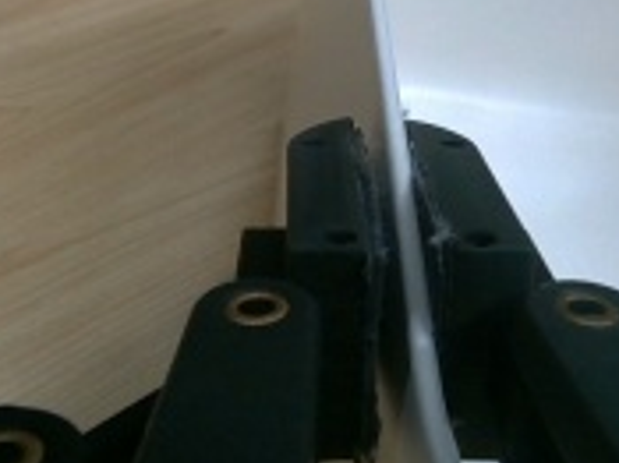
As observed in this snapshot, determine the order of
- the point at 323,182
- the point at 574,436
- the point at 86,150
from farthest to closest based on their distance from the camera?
the point at 86,150
the point at 323,182
the point at 574,436

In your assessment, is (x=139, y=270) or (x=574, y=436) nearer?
(x=574, y=436)

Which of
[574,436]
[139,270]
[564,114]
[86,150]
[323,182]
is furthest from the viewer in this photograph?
[564,114]

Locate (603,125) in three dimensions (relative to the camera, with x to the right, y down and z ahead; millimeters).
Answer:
(115, -42, 300)

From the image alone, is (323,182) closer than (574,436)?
No

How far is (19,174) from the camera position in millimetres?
260

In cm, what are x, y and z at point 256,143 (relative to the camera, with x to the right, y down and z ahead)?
(-2.0, -3.4, 28.8)

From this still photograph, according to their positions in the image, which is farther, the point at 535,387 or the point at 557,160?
the point at 557,160

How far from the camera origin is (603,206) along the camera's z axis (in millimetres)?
280

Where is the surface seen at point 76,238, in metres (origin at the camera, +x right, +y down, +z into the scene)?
(-0.075, 0.002, 0.249)

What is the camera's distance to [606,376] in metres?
0.063

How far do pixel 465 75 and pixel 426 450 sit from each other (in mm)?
240

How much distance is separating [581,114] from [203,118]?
0.485 ft

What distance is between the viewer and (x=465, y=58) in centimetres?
28.8

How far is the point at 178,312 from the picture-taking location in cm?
23.9

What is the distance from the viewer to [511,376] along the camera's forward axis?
77mm

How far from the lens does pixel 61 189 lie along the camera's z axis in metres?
0.259

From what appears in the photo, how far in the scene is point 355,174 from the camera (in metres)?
0.092

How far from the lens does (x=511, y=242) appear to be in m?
0.078

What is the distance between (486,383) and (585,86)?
0.799ft

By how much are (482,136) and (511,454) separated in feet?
0.732

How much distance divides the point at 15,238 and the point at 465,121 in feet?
0.544

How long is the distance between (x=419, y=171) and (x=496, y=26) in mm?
208
